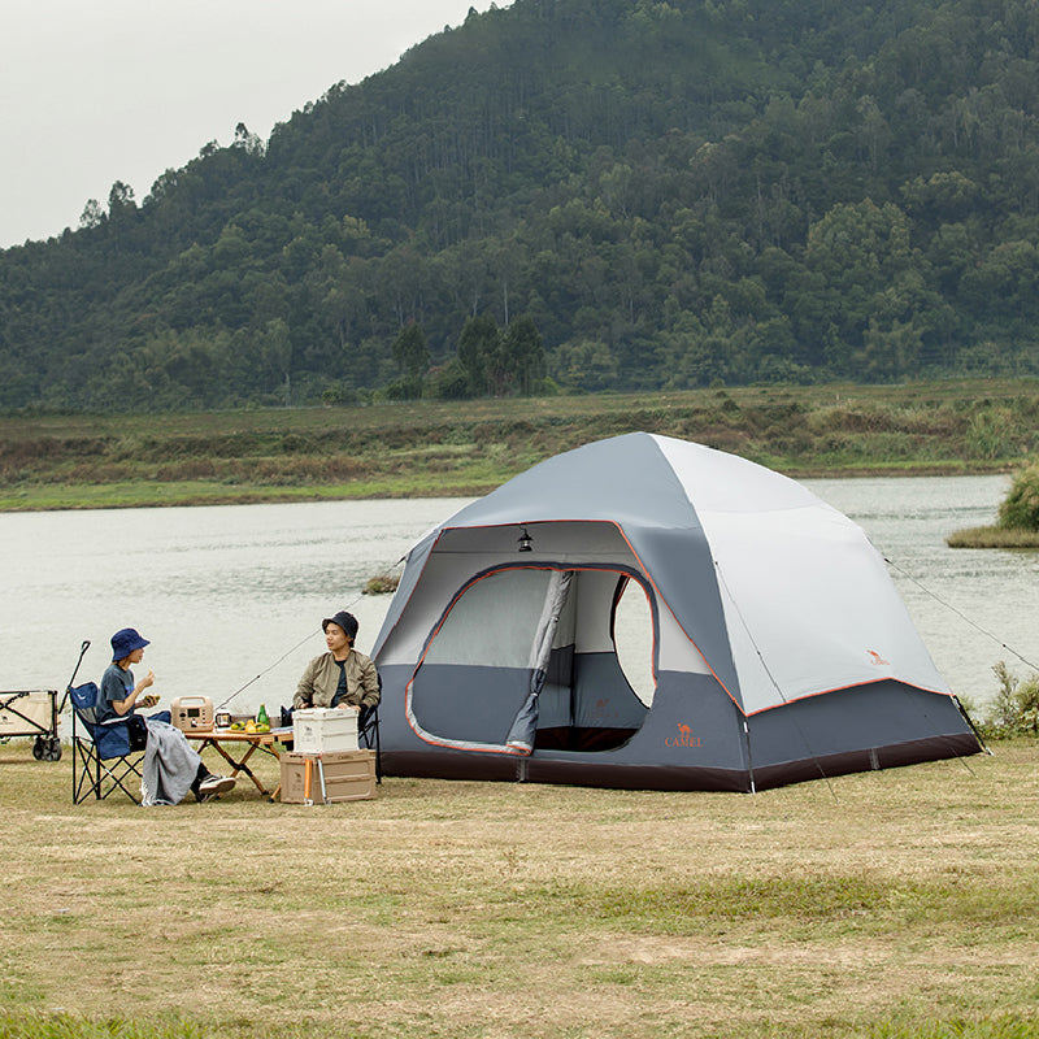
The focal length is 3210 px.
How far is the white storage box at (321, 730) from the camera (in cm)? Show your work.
Edges: (292, 730), (358, 730)
True size ≈ 39.6 cm
Size in pixels = 358 − 292 = 66 px
Depth = focal length × true size / size in pixels = 3210 × 39.6 / 66 = 1926.0 cm
